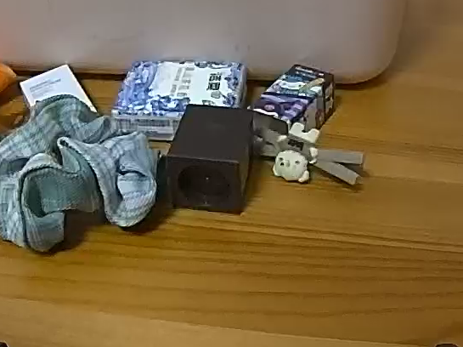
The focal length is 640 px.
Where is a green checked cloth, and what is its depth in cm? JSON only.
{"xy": [65, 160], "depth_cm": 26.5}
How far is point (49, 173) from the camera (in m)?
0.258
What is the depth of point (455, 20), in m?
0.426
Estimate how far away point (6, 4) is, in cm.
33.3
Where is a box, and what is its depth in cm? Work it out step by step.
Position in the image: (155, 94)
Opposite edges: (115, 100), (244, 100)
Size in the image = 244 − 115 = 129 px
Physical size ≈ 6.6 cm
Distance = focal length × physical size ÷ size in the image = 640 × 6.6 ÷ 129 = 32.7 cm
